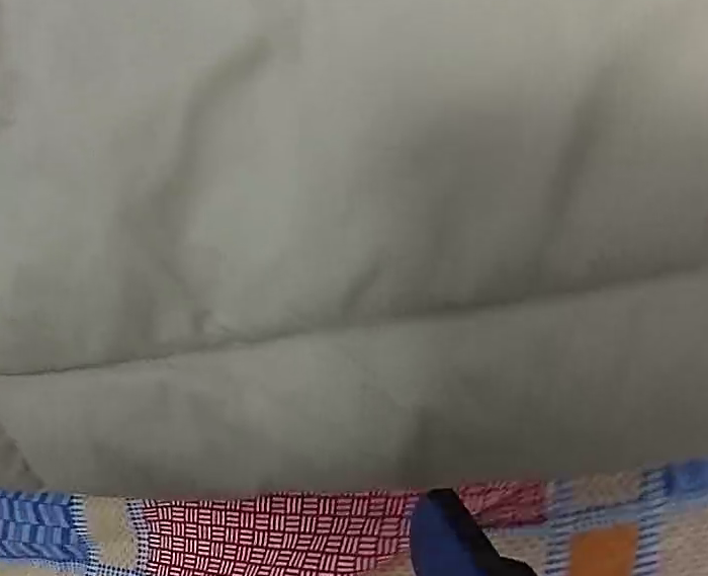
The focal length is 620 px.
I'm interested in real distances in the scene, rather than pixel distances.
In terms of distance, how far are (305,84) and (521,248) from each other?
4.8 cm

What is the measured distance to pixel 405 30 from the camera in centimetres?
10.3

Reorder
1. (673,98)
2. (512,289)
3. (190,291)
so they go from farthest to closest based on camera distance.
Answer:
(190,291), (512,289), (673,98)

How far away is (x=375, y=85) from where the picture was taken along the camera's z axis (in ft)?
0.349

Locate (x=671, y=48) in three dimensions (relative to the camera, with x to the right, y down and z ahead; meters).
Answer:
(0.055, -0.039, 0.089)

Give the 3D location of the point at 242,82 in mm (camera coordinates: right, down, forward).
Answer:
(-20, -40, 117)

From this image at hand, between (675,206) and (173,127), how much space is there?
3.82 inches

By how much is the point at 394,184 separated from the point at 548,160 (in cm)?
2.8

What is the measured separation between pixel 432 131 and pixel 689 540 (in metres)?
0.119

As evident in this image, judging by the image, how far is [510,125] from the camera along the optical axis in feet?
0.328

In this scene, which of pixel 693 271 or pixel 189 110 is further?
pixel 189 110

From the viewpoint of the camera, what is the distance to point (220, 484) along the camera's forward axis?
14.3cm

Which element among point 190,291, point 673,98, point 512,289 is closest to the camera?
point 673,98

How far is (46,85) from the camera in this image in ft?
0.439

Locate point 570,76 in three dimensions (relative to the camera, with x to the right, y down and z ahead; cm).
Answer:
(3.7, -3.4, 9.5)

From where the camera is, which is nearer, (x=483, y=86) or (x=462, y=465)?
(x=483, y=86)

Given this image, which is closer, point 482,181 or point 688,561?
point 482,181

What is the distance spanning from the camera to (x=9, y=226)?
143 mm

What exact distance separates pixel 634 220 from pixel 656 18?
1.35 inches

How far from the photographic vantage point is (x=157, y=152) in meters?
0.125

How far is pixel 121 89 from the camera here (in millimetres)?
125

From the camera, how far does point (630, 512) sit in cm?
14.2

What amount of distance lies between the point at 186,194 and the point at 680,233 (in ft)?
0.315
